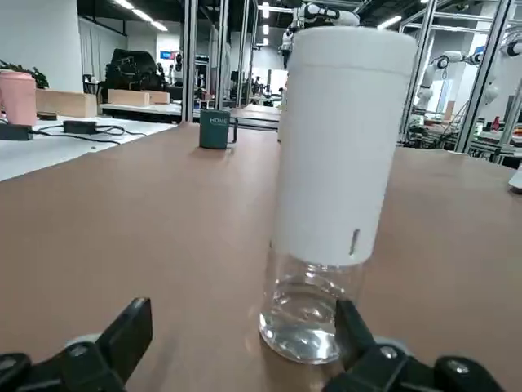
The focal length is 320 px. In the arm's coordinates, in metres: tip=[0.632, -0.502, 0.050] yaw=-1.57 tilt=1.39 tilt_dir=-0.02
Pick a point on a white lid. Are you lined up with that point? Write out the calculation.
White lid: pixel (336, 46)
Spot straight below the gripper: (239, 388)
Offset right in the picture ~ 0.032 m
Offset up in the picture ~ 0.022 m
Picture right, in the arm's axes = (cos(yaw), sin(yaw)) = (cos(-1.57), sin(-1.57)) = (0.001, -1.000)
Picture up, in the arm's axes = (-sin(yaw), cos(yaw)) = (1.000, 0.001)
Move = offset right * picture right + offset up * picture up = 0.032 * (0.001, -1.000) + 0.022 * (1.000, 0.001) = (0.022, -0.032) m
Goal = tip + move = (0.632, -0.502) + (0.022, -0.032) = (0.654, -0.534) m
Length of the move = sqrt(0.022**2 + (-0.032)**2) = 0.039 m
Lined up (within 0.02 m)? 0.039 >= 0.02, so no
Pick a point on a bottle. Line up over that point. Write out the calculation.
Bottle: pixel (347, 91)
Spot straight below the gripper: (239, 388)
Offset right in the picture ~ 0.039 m
Offset up in the picture ~ 0.022 m
Picture right, in the arm's axes = (cos(yaw), sin(yaw)) = (cos(-1.57), sin(-1.57)) = (0.001, -1.000)
Picture up, in the arm's axes = (-sin(yaw), cos(yaw)) = (1.000, 0.001)
Move = offset right * picture right + offset up * picture up = 0.039 * (0.001, -1.000) + 0.022 * (1.000, 0.001) = (0.022, -0.039) m
Goal = tip + move = (0.632, -0.502) + (0.022, -0.039) = (0.654, -0.541) m
Length of the move = sqrt(0.022**2 + (-0.039)**2) = 0.045 m
Lined up before the move (within 0.02 m)? 0.045 >= 0.02, so no
